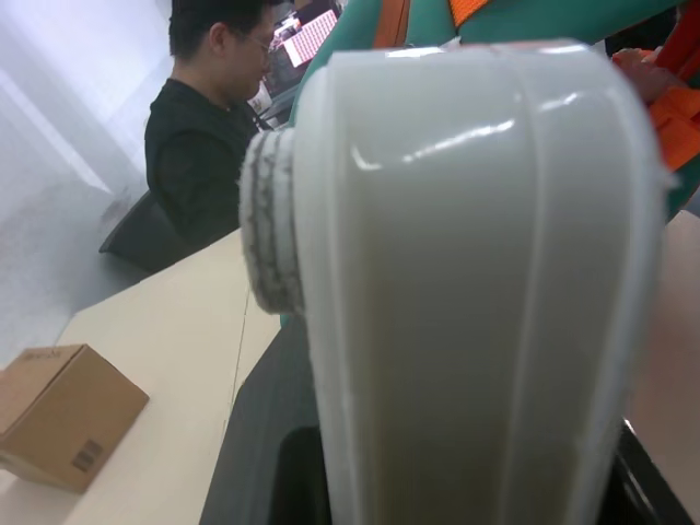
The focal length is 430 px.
I want the one farther from the camera, the spot at (x=248, y=237) or the point at (x=208, y=121).
the point at (x=208, y=121)
Estimate how far from the lens the spot at (x=392, y=135) is.
5.7 cm
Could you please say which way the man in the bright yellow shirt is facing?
The man's shirt is actually black, and he is facing towards the right.
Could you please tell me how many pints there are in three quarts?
Six pints
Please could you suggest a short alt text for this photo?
Pale plastic object close up above a workspace
What distance separates the spot at (x=147, y=413) from the camera?
47.7 cm
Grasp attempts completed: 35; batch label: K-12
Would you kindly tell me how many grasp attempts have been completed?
35 grasp attempts have been completed.
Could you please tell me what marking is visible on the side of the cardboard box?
There is a small, dark, roughly rectangular printed patch near its lower corner.
